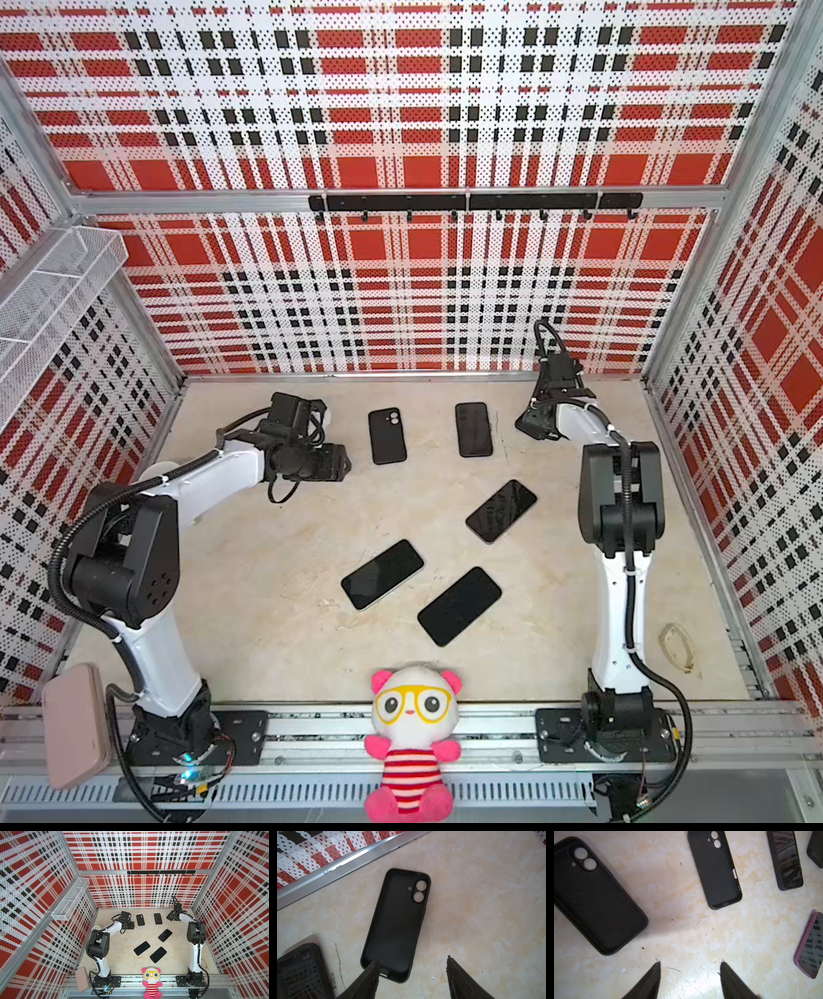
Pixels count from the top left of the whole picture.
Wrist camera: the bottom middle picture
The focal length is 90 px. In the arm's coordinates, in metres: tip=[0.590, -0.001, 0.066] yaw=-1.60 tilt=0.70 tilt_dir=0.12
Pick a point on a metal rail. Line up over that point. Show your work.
Metal rail: pixel (335, 870)
Where the gripper would land: (415, 957)
Offset right in the image ≈ -0.157 m
Offset up in the image ≈ 0.148 m
Image right, in the arm's axes = (cos(yaw), sin(yaw)) = (cos(-1.60), sin(-1.60)) = (-0.029, -1.000)
Image up, in the arm's axes = (-sin(yaw), cos(yaw)) = (1.000, -0.029)
Move = offset right * image right + offset up * image up = -0.157 * (-0.029, -1.000) + 0.148 * (1.000, -0.029) = (0.153, 0.153) m
Goal = tip + move = (0.590, -0.001) + (0.153, 0.153) = (0.743, 0.152) m
Distance to move = sqrt(0.153^2 + 0.153^2) = 0.216 m
Lined up already (within 0.02 m)? 0.216 >= 0.02, so no
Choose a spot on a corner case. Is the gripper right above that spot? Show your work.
Corner case: pixel (398, 924)
Where the gripper would land: (415, 957)
Offset right in the image ≈ -0.026 m
Offset up in the image ≈ 0.045 m
Image right, in the arm's axes = (cos(yaw), sin(yaw)) = (cos(-1.60), sin(-1.60)) = (-0.029, -1.000)
Image up, in the arm's axes = (-sin(yaw), cos(yaw)) = (1.000, -0.029)
Move = offset right * image right + offset up * image up = -0.026 * (-0.029, -1.000) + 0.045 * (1.000, -0.029) = (0.046, 0.025) m
Goal = tip + move = (0.590, -0.001) + (0.046, 0.025) = (0.636, 0.024) m
Distance to move = sqrt(0.046^2 + 0.025^2) = 0.052 m
Lined up (within 0.02 m)? 0.052 >= 0.02, so no
